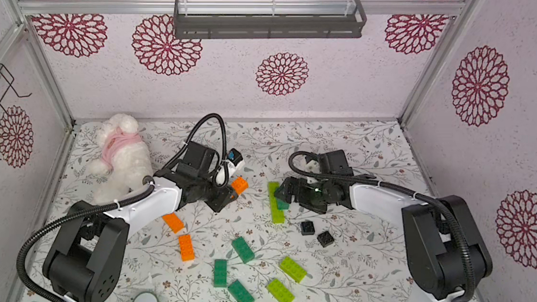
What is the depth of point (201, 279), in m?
0.886
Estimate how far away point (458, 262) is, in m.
0.456
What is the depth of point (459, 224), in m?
0.522
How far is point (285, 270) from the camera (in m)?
0.892
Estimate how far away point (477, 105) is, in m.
0.946
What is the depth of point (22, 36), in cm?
93.9
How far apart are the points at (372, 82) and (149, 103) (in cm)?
74.7
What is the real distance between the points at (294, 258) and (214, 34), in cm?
61.3
